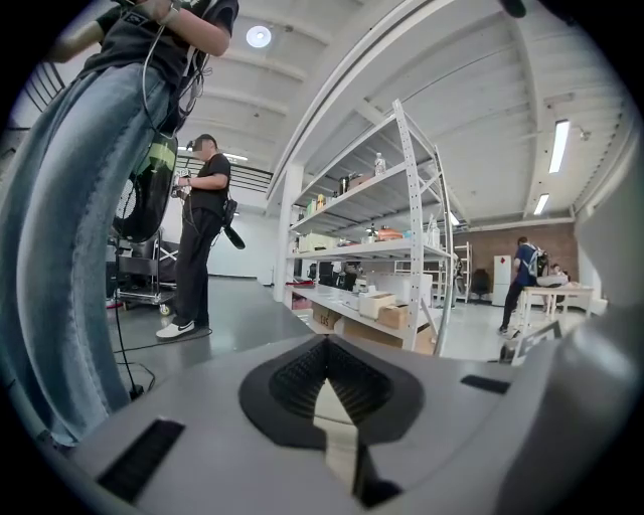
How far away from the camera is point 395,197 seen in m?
1.039

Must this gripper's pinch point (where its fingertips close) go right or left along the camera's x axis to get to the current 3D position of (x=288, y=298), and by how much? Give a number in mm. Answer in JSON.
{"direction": "left", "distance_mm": 523}

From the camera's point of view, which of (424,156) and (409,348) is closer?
(409,348)

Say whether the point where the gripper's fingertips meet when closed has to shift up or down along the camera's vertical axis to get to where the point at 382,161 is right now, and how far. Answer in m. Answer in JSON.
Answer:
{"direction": "up", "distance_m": 0.681}

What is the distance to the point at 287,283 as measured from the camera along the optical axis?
1.910 metres

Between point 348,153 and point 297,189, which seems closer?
point 348,153

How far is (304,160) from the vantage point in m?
2.170

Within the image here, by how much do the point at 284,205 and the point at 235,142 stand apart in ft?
16.664

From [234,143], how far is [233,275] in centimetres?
501.2

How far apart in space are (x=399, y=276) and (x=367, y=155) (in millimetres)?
1003

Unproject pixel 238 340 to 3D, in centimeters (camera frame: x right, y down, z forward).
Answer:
(-59.9, 58.4, 91.8)

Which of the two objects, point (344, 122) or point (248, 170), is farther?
point (248, 170)

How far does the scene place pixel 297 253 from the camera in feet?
5.595

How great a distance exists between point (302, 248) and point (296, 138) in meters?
1.847

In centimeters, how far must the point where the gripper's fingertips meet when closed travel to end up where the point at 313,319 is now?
187.5

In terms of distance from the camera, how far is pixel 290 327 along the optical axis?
4.224 ft

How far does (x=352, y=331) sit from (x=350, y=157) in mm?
1443

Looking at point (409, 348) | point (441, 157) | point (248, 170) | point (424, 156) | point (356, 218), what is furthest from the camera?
point (248, 170)

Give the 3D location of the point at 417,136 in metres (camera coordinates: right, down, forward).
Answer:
(0.670, -0.877, 0.809)

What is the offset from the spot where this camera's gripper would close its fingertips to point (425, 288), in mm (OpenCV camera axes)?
(703, 156, 828)

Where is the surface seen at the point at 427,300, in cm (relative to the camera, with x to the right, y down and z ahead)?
(75.1, 30.5, 95.7)

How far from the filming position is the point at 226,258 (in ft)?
13.338

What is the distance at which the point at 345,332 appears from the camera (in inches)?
46.89

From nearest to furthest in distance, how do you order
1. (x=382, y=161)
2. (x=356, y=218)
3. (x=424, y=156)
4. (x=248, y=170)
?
(x=382, y=161), (x=424, y=156), (x=356, y=218), (x=248, y=170)

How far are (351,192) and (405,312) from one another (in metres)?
0.825

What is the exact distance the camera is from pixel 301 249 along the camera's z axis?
5.348 feet

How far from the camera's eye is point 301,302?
2.385 m
